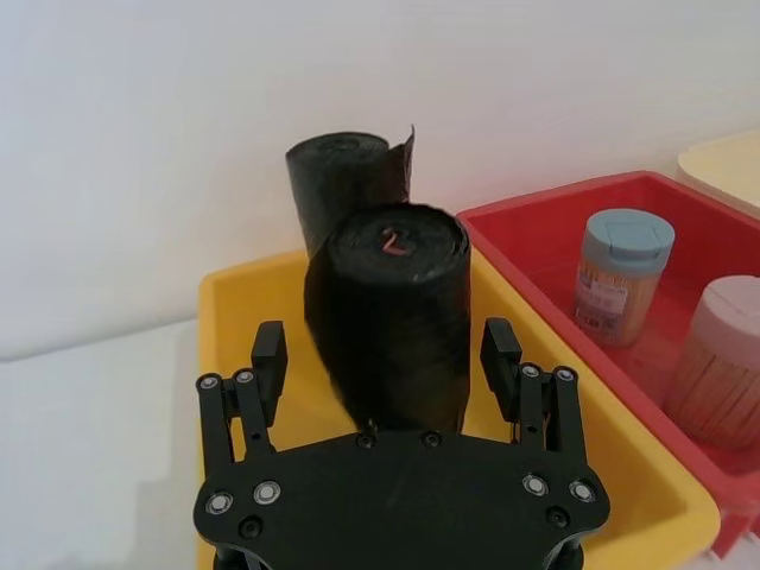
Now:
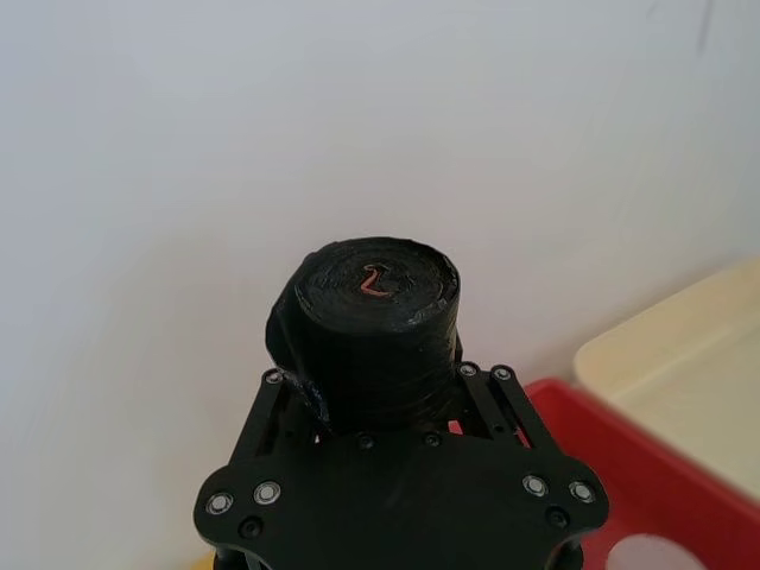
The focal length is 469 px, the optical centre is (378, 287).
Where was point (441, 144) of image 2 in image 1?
out of view
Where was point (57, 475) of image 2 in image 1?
[122, 179]
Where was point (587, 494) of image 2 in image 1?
on the gripper
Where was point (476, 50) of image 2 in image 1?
out of view
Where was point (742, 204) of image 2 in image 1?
out of view
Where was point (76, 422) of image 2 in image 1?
[144, 122]
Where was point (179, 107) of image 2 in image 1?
out of view
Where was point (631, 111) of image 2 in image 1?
out of view
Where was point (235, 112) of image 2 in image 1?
out of view
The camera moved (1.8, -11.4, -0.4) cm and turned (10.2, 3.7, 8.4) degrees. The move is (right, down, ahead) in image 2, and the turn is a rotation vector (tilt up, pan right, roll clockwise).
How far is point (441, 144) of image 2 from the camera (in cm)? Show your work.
In image 1: out of view, so can't triangulate
Estimated depth ≈ 35.9 cm
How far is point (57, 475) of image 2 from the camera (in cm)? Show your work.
In image 1: (122, 179)
Lens distortion: small
Corrected for the turn = (122, 179) rotated by (-10.2, -3.7, -8.4) degrees = (79, 303)
Parallax in y = 303 - 475 = -172 px
Pixels from centre = 303 - 287 = 16 px
Depth = (focal length · move down - pixels from centre · move ahead) / parallax = (469 · (-11.4) - 16 · (-0.4)) / (-172) = (-5346.6 - (-6.4)) / (-172) = -5340.2 / (-172) = 31.0 cm
